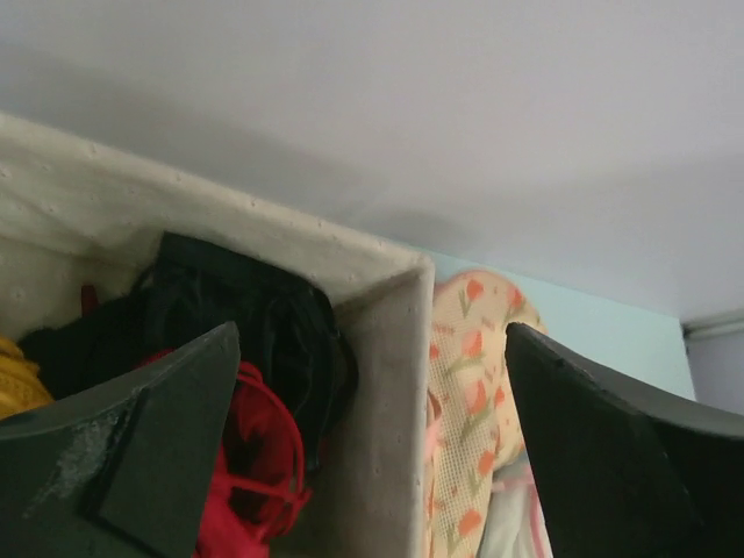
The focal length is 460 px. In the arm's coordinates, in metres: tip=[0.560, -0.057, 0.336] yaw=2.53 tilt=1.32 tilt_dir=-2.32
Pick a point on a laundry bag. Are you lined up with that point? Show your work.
Laundry bag: at (88, 208)
Where the gripper would land if lowered vertically: (241, 409)
Gap right in the image: about -0.117 m
Gap up in the image: about 0.123 m
Image right, in the arm's axes = (cos(yaw), sin(yaw)) = (cos(2.53), sin(2.53)) = (-0.819, 0.574)
Image up, in the arm's axes = (-sin(yaw), cos(yaw)) = (-0.574, -0.819)
Move = gap right * image right + gap up * image up = -0.117 * (-0.819, 0.574) + 0.123 * (-0.574, -0.819) = (0.025, -0.168) m
Target = tip + move = (0.560, -0.057) + (0.025, -0.168) = (0.585, -0.225) m
Distance to move = sqrt(0.025^2 + (-0.168)^2) = 0.170 m
Lined up (within 0.02 m)? 0.170 >= 0.02, so no
